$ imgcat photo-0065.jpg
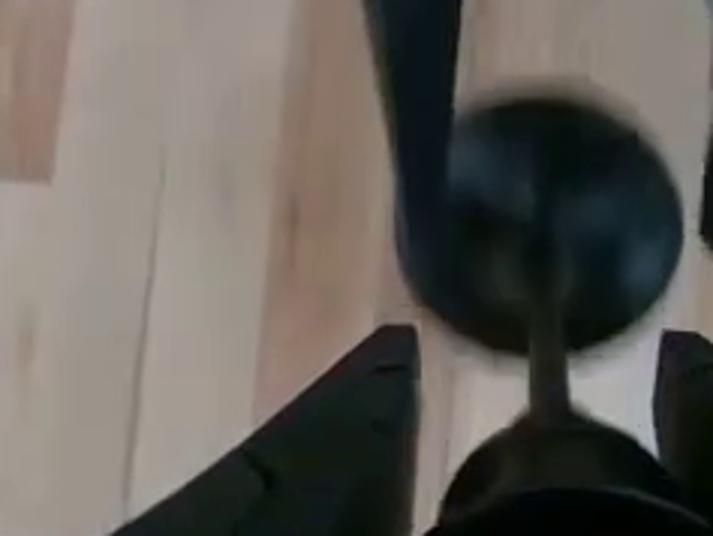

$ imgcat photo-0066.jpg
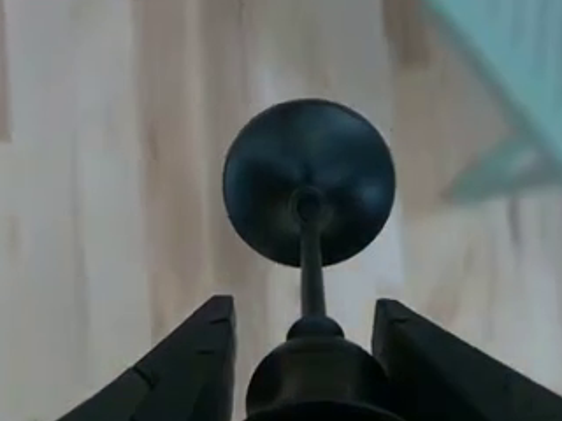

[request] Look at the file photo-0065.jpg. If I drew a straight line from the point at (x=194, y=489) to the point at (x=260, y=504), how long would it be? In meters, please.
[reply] 0.006 meters
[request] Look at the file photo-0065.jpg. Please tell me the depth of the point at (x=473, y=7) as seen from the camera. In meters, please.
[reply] 0.400 meters
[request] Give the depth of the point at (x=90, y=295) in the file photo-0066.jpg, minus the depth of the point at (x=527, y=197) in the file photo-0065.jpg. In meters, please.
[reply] 0.210 meters
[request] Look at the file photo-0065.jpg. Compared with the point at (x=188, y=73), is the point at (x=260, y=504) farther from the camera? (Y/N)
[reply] N
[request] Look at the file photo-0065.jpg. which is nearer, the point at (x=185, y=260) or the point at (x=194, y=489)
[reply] the point at (x=194, y=489)
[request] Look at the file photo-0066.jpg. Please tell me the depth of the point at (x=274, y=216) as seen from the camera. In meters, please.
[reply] 0.169 meters
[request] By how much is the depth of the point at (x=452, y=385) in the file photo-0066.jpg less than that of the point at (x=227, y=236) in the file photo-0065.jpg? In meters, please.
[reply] 0.327 meters
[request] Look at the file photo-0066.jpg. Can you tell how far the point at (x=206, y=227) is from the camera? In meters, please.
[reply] 0.390 meters
